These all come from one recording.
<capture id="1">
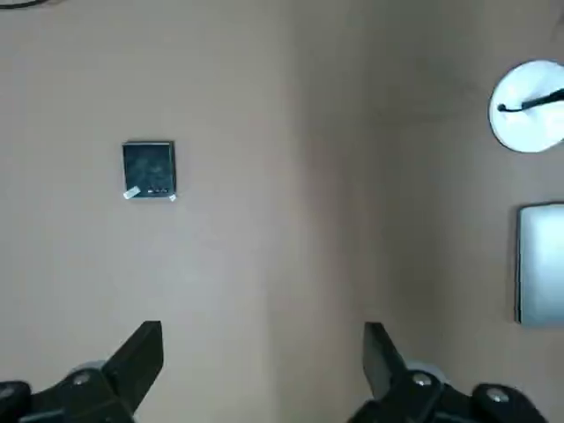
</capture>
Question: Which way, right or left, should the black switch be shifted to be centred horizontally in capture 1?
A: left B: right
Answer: B: right

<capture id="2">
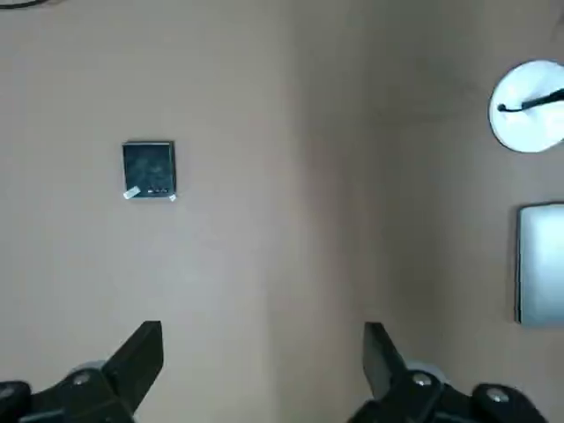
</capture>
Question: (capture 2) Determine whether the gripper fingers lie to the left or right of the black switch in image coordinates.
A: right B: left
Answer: A: right

